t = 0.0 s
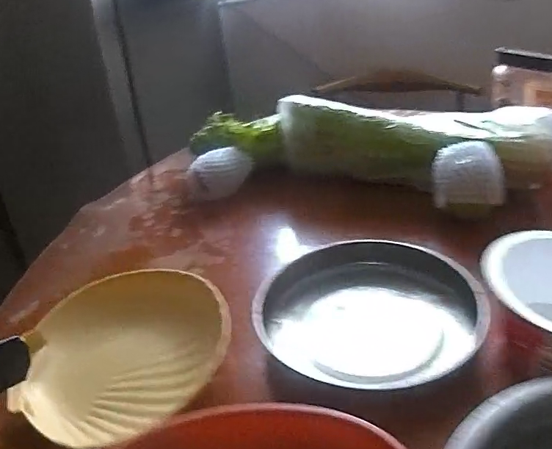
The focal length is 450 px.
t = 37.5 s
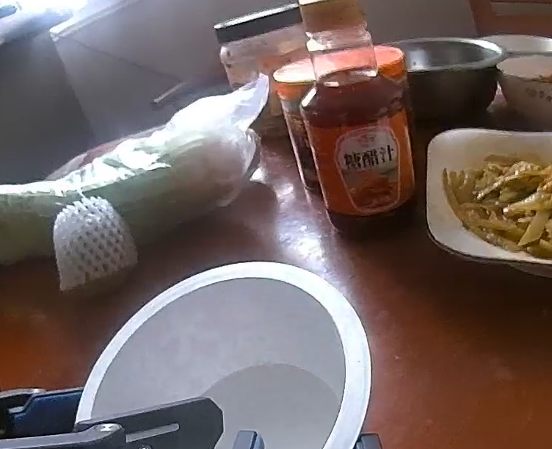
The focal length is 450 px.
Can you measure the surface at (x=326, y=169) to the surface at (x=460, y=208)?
~8.4 cm

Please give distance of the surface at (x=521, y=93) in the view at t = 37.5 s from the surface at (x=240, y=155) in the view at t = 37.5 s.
That's roughly 24.4 cm.

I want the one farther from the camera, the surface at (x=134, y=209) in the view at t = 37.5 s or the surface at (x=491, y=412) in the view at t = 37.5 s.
My answer is the surface at (x=134, y=209) in the view at t = 37.5 s.

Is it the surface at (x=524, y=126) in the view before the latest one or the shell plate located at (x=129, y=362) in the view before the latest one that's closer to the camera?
The shell plate located at (x=129, y=362) in the view before the latest one, I think.

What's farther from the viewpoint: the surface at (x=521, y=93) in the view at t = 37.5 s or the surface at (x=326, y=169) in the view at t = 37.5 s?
Farther: the surface at (x=521, y=93) in the view at t = 37.5 s

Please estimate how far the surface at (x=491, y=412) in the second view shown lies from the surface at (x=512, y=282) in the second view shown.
Best guess: 8.5 cm.

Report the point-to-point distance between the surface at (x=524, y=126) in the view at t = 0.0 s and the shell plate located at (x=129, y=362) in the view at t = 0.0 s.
The distance is about 40.0 cm.

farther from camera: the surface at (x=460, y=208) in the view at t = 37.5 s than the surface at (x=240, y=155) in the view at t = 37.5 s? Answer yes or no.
No

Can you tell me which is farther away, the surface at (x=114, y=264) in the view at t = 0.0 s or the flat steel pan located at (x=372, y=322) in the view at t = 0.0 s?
The surface at (x=114, y=264) in the view at t = 0.0 s is the more distant one.

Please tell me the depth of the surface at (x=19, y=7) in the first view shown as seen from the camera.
80.3 cm or so.

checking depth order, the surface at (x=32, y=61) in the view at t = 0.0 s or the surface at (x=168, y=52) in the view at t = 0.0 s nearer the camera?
It looks like the surface at (x=32, y=61) in the view at t = 0.0 s is nearer.

